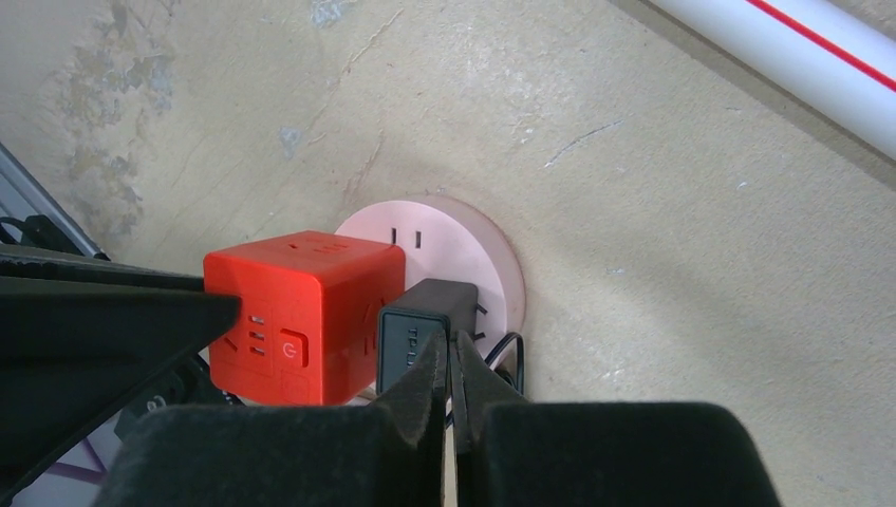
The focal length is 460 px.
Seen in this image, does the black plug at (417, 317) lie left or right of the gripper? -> Left.
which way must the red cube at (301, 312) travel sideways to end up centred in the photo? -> Right.
